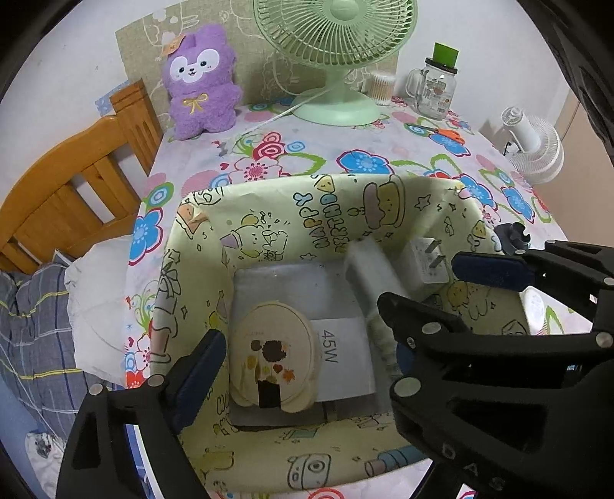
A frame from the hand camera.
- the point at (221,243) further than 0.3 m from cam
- no
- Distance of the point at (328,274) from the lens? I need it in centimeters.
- 20.1 cm or so.
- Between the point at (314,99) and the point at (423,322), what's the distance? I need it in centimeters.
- 43.3 cm
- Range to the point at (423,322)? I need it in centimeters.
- Approximately 8.2 cm.
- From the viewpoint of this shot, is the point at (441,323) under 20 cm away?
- yes
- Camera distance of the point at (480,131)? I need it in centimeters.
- Its depth is about 60.1 cm.
